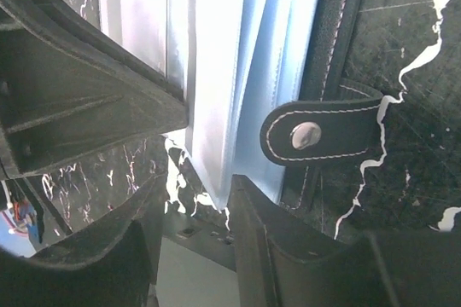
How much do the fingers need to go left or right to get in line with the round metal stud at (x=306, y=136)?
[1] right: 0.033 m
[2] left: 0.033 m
[1] right: 0.033 m
